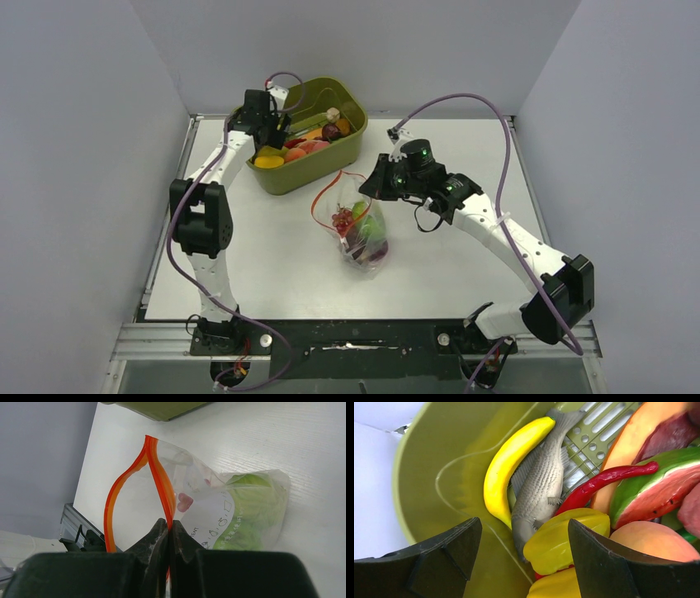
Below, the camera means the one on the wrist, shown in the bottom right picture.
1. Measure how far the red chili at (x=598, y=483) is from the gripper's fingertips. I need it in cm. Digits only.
9.6
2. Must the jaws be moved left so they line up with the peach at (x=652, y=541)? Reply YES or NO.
NO
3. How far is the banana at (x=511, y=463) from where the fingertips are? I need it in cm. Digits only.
11.5
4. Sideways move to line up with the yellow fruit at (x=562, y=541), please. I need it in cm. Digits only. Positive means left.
-3.6
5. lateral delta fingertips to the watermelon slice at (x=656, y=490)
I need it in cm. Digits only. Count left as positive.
-12.1
